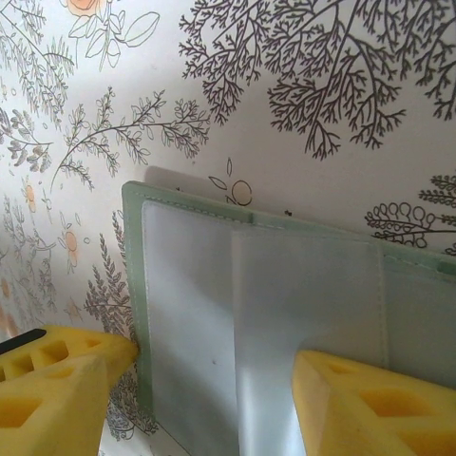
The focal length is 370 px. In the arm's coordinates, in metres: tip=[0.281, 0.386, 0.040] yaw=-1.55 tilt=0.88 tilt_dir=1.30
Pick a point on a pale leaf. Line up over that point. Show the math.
Pale leaf: pixel (308, 304)
Where the gripper would land: (251, 342)
Offset right in the image ≈ 0.014 m
Offset up in the image ≈ 0.016 m
Image right, in the arm's axes = (cos(yaw), sin(yaw)) = (cos(-1.55), sin(-1.55)) = (0.021, -1.000)
Image up, in the arm's axes = (-sin(yaw), cos(yaw)) = (1.000, 0.021)
Move = offset right × image right + offset up × image up = 0.014 × (0.021, -1.000) + 0.016 × (1.000, 0.021) = (0.016, -0.014) m
Target = tip + move = (0.281, 0.386) + (0.016, -0.014) = (0.297, 0.372) m
Length of the move = √(0.016² + (-0.014)²) = 0.021 m
Lined up before moving (within 0.02 m)? 0.021 ≥ 0.02, so no
